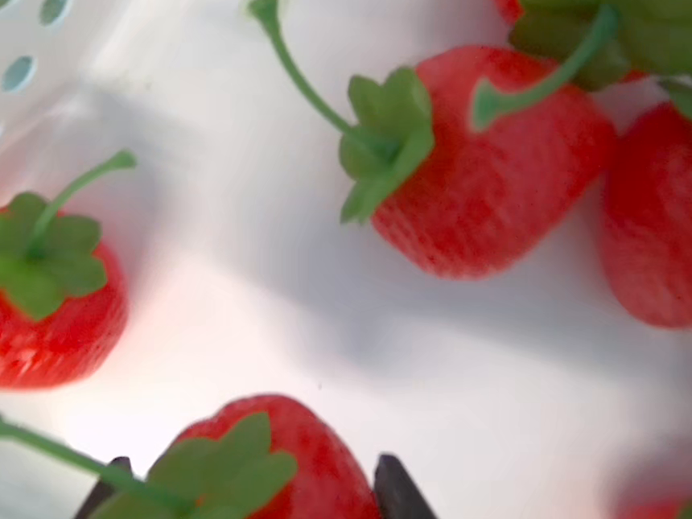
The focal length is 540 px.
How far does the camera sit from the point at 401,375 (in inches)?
5.19

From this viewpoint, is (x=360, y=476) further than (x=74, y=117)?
No

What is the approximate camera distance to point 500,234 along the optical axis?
9.4cm

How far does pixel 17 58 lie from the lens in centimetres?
8.9

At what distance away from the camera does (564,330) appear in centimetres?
13.0

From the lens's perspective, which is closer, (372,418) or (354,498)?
(354,498)

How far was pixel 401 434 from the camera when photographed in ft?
0.443

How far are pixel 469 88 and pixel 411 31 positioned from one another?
1.26 inches

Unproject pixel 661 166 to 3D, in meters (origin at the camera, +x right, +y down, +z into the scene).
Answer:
(0.048, -0.015, 0.096)

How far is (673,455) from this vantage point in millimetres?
137

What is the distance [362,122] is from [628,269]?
0.052 meters

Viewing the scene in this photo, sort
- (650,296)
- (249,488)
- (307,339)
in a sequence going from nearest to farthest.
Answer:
(249,488)
(650,296)
(307,339)

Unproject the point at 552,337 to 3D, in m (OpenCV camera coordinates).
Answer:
(0.042, 0.014, 0.130)

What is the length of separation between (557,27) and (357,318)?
6.7cm

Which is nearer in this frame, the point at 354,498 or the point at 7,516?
the point at 354,498

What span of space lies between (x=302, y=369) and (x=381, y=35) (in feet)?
0.237

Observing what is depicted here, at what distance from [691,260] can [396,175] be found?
0.048m

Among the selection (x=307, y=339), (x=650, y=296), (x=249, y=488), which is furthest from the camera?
(x=307, y=339)

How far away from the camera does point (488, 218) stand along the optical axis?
9.2 cm

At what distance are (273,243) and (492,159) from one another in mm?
54

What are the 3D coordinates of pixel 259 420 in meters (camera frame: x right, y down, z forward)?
(-0.013, 0.022, 0.082)

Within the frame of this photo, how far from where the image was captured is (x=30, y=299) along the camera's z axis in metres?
0.092

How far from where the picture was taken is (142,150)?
0.117 meters
